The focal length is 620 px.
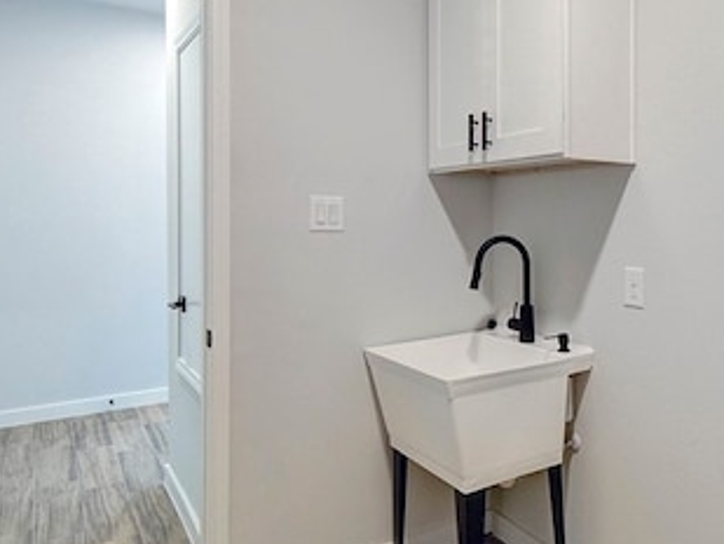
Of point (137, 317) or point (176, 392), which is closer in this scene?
point (176, 392)

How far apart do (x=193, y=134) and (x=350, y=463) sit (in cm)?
149

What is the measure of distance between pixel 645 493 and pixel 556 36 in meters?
1.38

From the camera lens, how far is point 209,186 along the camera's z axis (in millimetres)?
1950

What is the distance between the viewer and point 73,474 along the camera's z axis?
11.0 ft

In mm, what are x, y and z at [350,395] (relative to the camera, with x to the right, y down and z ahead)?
(-25, 429, 2193)

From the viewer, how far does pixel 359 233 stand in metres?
2.17

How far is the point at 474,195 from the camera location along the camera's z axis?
2370mm

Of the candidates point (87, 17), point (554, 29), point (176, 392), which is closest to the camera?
point (554, 29)

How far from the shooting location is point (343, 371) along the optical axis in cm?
217

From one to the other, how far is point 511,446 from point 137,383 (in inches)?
133

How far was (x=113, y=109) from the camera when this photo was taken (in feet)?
14.4

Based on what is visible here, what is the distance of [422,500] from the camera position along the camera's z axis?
2339 mm

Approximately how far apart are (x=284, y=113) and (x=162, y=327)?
9.79 feet

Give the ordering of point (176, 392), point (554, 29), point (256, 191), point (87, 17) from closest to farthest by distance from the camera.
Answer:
point (554, 29) → point (256, 191) → point (176, 392) → point (87, 17)

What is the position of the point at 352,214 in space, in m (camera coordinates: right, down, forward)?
(-0.02, -0.20, 2.15)

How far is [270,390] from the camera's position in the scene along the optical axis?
6.78 ft

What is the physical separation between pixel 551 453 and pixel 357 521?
0.75 m

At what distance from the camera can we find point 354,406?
2203 millimetres

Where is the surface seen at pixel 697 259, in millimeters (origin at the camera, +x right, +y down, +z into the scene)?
(934, -36, 1606)

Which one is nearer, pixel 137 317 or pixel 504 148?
pixel 504 148

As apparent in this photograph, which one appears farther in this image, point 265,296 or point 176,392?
point 176,392

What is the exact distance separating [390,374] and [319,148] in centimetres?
78
